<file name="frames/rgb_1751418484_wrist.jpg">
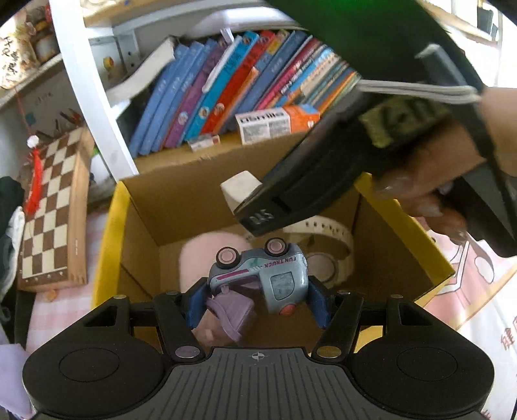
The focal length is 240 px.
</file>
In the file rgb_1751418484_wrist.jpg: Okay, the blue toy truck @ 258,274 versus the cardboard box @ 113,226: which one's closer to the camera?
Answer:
The blue toy truck
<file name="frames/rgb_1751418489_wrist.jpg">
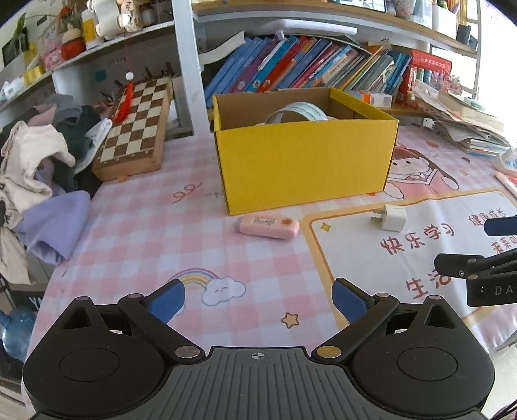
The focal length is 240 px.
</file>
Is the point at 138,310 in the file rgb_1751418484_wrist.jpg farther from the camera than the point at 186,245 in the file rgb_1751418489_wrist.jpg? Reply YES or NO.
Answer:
NO
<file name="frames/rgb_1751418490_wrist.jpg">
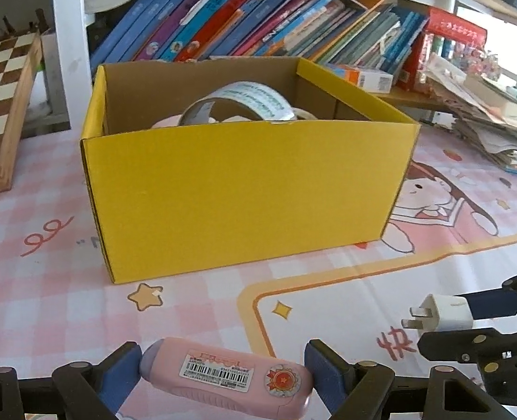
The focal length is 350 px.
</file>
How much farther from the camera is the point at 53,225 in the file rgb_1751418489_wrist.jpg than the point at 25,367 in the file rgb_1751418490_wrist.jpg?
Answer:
8.4cm
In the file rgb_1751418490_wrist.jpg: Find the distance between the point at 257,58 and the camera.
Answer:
Approx. 38.6cm
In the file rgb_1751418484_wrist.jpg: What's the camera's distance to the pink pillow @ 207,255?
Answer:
Approx. 20.7cm
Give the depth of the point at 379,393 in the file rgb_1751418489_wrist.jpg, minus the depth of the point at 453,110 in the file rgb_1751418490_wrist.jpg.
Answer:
-55.4cm
